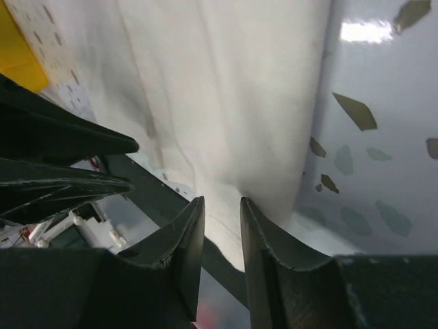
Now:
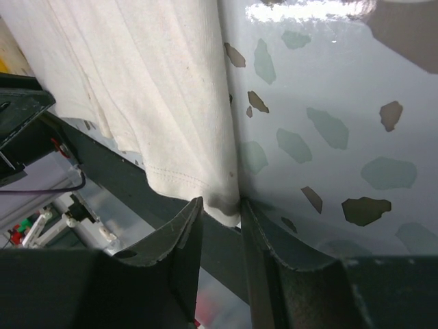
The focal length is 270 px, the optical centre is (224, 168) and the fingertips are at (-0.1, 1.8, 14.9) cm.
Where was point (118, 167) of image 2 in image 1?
[154, 189]
